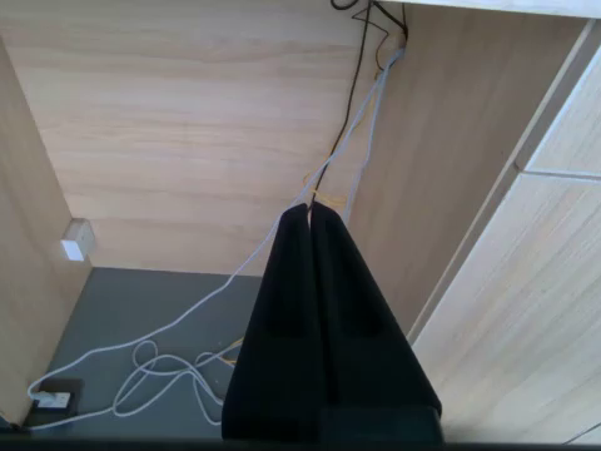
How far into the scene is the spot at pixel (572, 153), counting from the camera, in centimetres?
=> 39 centimetres
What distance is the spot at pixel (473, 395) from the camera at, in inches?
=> 26 inches
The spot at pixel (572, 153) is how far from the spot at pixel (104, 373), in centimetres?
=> 104 centimetres
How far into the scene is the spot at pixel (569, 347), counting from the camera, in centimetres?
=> 56 centimetres
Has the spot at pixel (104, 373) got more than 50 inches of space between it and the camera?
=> no
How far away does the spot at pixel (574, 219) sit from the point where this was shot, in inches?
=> 17 inches
